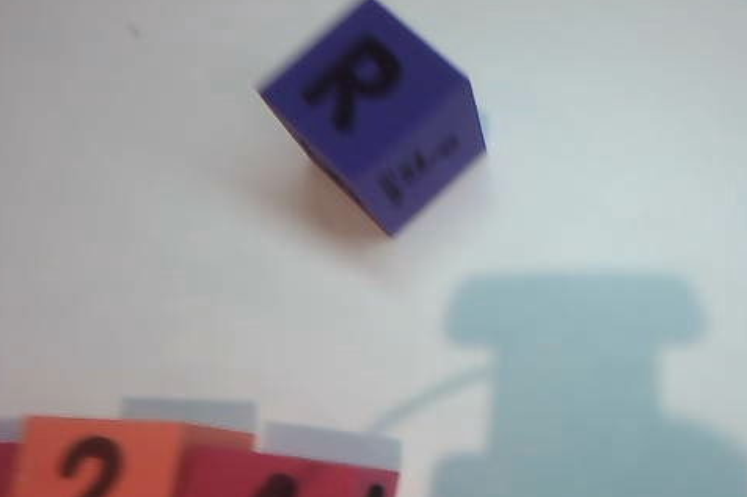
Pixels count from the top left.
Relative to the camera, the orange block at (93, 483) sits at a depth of 21 cm.
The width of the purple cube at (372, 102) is 6 cm.
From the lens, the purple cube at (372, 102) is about 23 cm away.
